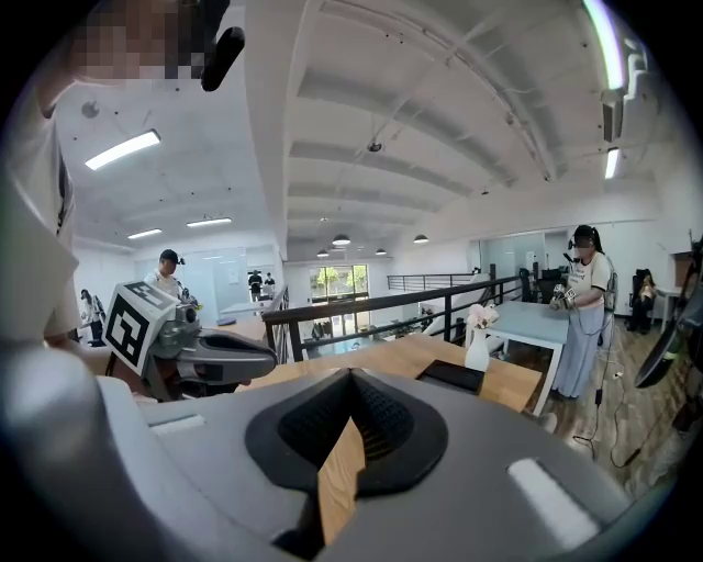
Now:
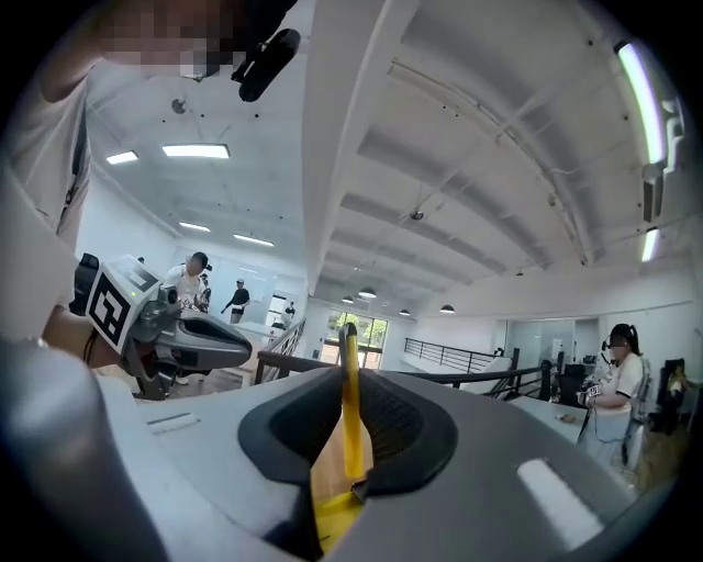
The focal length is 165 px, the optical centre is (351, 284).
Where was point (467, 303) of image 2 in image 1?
[438, 229]
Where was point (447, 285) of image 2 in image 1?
[416, 216]
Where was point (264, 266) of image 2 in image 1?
[228, 245]
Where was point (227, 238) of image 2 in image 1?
[182, 231]
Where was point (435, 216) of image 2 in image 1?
[393, 146]
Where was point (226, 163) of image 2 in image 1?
[157, 150]
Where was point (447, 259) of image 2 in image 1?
[412, 190]
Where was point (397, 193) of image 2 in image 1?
[348, 130]
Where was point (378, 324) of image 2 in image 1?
[358, 270]
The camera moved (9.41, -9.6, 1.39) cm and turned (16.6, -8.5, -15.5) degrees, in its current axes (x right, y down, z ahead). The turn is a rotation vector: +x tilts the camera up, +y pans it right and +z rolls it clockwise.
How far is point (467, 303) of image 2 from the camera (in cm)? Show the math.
In image 1: (438, 229)
Lens distortion: too large to triangulate
Depth by eye ≈ 570.0 cm
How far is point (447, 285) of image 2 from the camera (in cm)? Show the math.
In image 1: (416, 216)
Lens distortion: too large to triangulate
Depth by eye ≈ 675.8 cm
